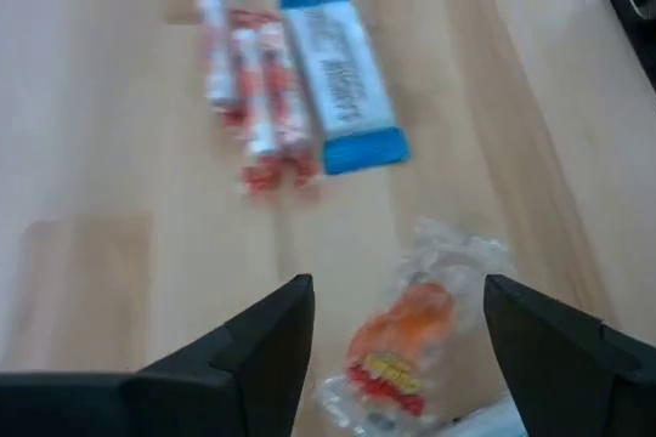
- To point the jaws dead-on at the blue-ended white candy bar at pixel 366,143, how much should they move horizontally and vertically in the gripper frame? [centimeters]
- 1.0 centimeters left and 3.1 centimeters up, roughly.
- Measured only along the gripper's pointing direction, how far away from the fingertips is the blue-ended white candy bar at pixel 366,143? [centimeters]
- Estimated 6.4 centimeters.
